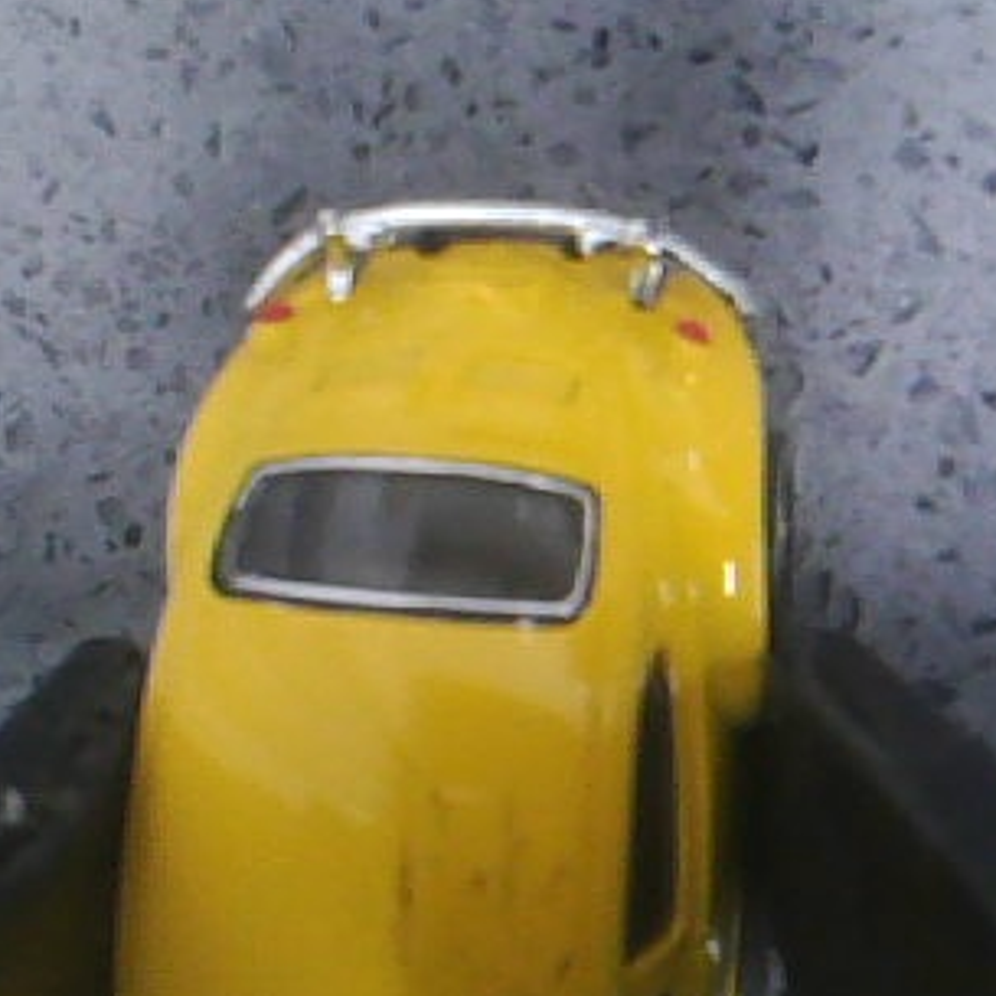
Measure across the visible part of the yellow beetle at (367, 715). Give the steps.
True size: about 3.9 cm
Endpoints: (144, 711), (738, 723)
Size in the image = sqrt((738 - 144)^2 + (723 - 711)^2) = 594 px
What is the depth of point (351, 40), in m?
0.138
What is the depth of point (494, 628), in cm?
9.7
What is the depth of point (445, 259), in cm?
11.7
